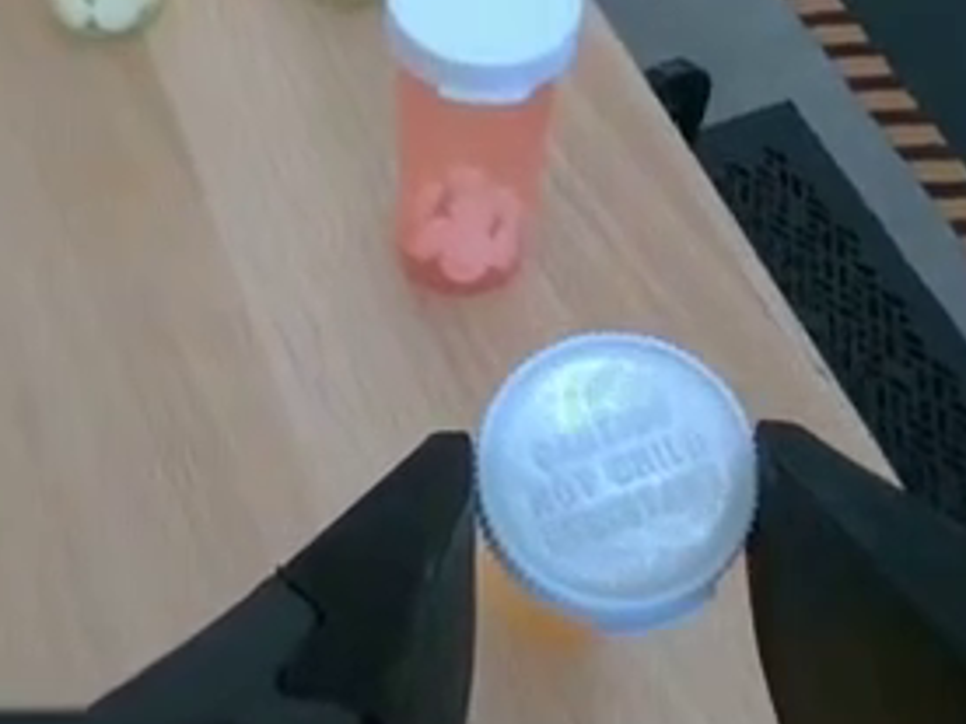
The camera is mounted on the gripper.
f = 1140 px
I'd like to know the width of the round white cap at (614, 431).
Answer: The width across the round white cap at (614, 431) works out to 26 mm.
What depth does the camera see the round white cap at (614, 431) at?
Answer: From the viewpoint of this photo, the round white cap at (614, 431) is 104 mm away.
